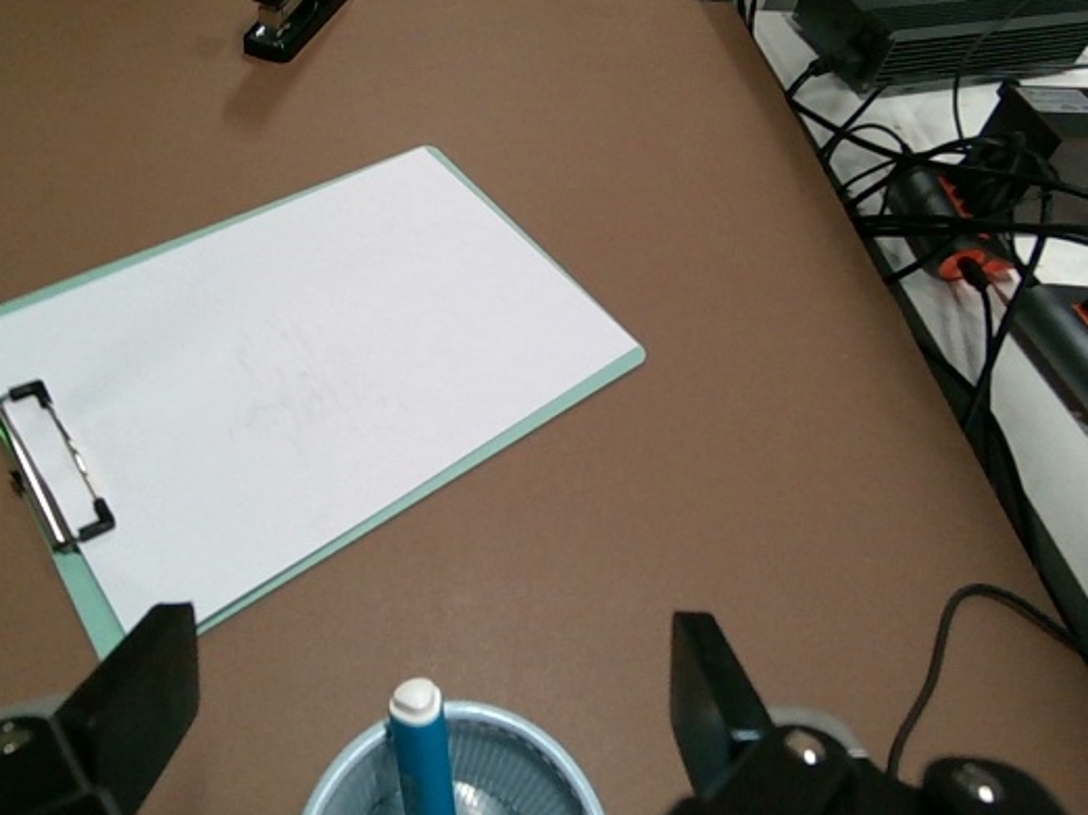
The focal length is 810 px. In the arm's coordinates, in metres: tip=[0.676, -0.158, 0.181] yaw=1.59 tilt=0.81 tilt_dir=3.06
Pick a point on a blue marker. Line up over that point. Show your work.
Blue marker: pixel (419, 759)
Where the gripper would land: (427, 723)
Error right in the image: about -0.001 m
Error up in the image: about -0.008 m
Image right, in the arm's axes = (cos(yaw), sin(yaw)) = (cos(1.59), sin(1.59)) = (-0.019, 1.000)
Image up, in the arm's axes = (-sin(yaw), cos(yaw)) = (-1.000, -0.019)
Move = error right * image right + error up * image up = -0.001 * (-0.019, 1.000) + (-0.008) * (-1.000, -0.019) = (0.008, -0.001) m
New position = tip + move = (0.676, -0.158) + (0.008, -0.001) = (0.684, -0.159) m
Length of the move = sqrt(0.008^2 + (-0.001)^2) = 0.008 m
Lined up before the move (within 0.02 m)? 0.008 < 0.02, so yes
